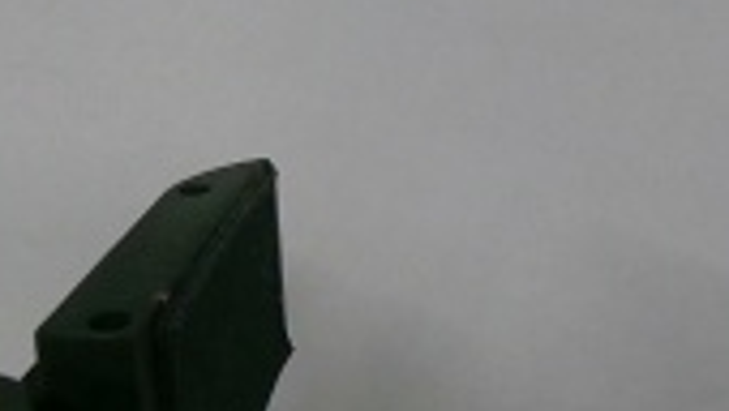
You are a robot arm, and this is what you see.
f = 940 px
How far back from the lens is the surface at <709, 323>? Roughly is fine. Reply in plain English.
From the lens, the surface at <709, 323> is about 13 cm away.
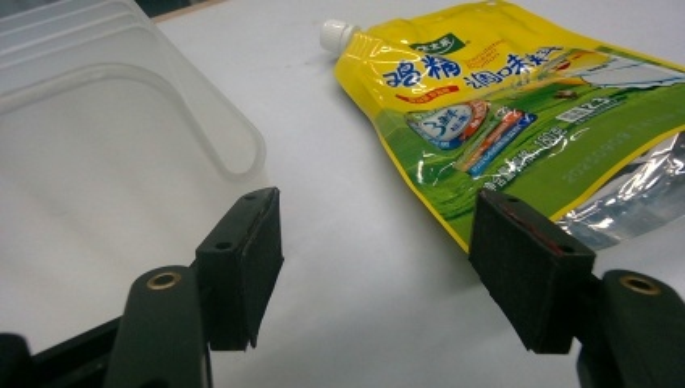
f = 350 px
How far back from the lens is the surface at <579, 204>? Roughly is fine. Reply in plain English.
From the lens, the surface at <579, 204> is about 10 cm away.
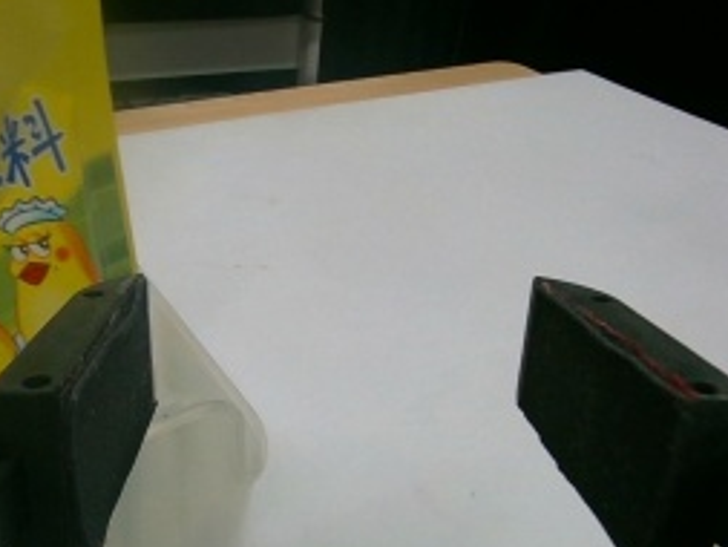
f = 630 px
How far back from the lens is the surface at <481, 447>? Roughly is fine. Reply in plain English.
From the lens, the surface at <481, 447> is about 25 cm away.
